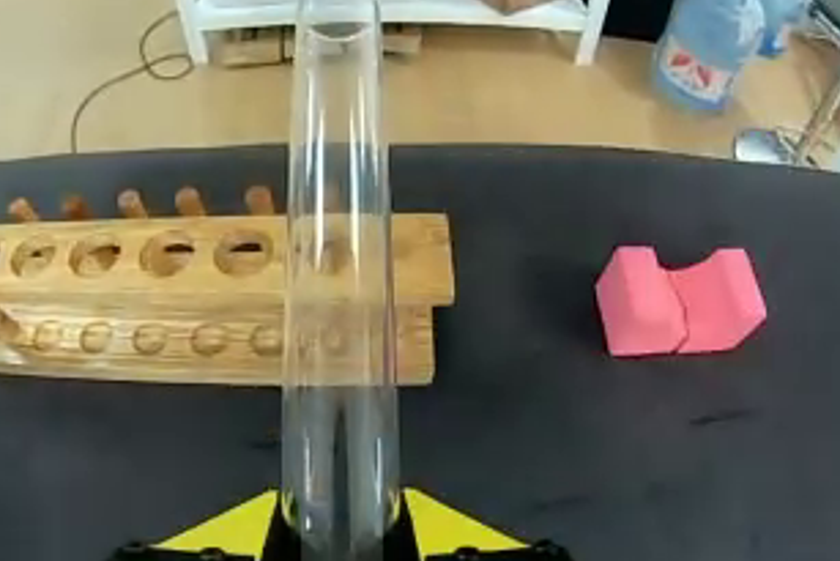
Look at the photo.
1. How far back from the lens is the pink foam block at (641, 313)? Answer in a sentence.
I'd estimate 24.5 centimetres.
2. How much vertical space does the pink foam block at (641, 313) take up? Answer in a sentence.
I'd say 4.0 centimetres.
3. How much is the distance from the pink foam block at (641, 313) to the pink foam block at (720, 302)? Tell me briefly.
5.3 centimetres or so.
